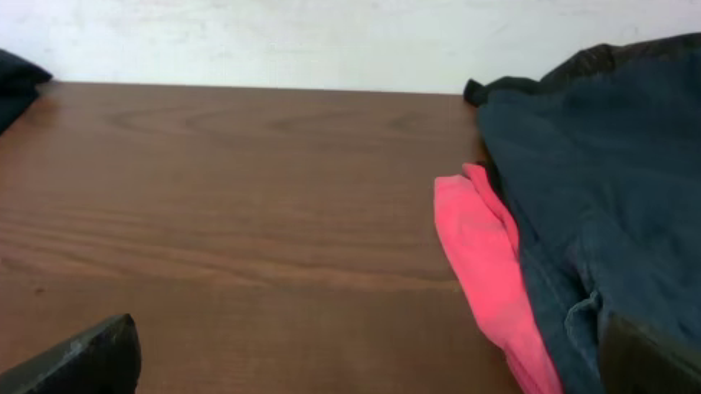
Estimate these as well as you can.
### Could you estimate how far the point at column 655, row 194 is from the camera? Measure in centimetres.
36.5

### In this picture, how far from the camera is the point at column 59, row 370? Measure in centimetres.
7.4

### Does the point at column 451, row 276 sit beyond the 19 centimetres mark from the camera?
Yes.

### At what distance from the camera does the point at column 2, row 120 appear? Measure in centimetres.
52.7

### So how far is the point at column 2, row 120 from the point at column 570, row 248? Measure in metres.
0.592

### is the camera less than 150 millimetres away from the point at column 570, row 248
No.

